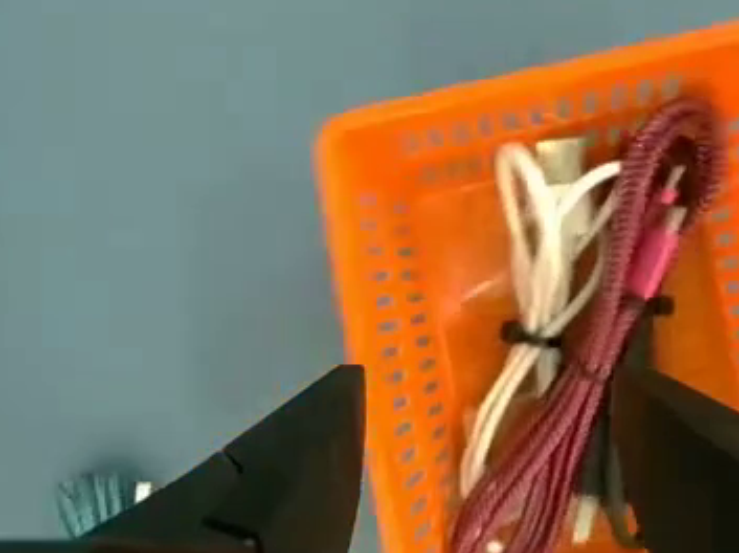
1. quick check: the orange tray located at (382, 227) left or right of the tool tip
Left, that's it.
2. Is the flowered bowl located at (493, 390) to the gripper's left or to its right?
I can't tell, because I don't see any flowered bowl.
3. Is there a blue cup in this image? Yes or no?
No
